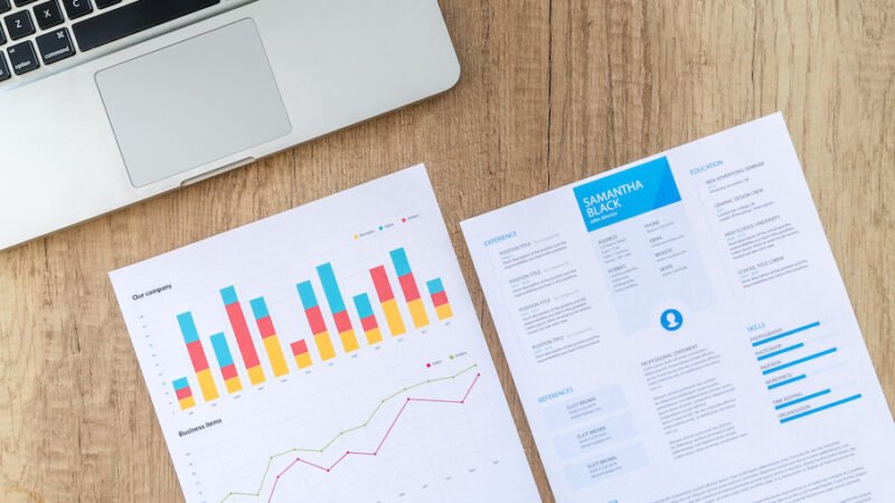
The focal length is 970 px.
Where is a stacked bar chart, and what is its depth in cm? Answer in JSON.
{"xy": [314, 323], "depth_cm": 60.1}
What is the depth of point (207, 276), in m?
0.603
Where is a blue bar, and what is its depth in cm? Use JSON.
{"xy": [820, 408], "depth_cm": 59.0}
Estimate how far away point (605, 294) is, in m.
0.596
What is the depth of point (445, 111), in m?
0.598
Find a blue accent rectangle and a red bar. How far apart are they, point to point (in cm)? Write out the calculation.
Blue accent rectangle: pixel (627, 193), depth: about 59.5 cm
Red bar: pixel (243, 335), depth: about 60.2 cm
Gap across the image: about 25.2 cm
Depth gap = 60.2 - 59.5 = 0.7 cm
Straight-line distance = sqrt(gap across the image^2 + depth gap^2) = sqrt(25.2^2 + 0.7^2) = 25.2 cm
